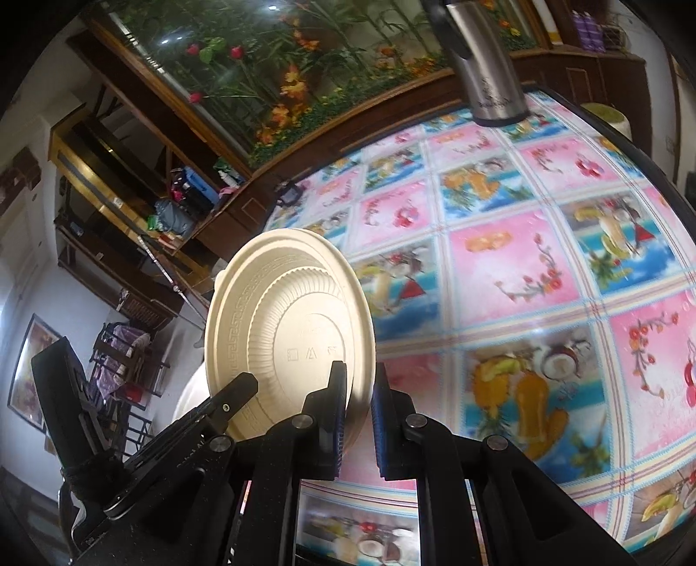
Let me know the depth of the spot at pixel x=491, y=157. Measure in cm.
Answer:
34.0cm
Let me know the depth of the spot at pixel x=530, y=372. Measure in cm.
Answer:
17.9cm
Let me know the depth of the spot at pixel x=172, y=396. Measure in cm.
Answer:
214.5cm
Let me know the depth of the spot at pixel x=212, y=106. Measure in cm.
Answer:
106.0cm
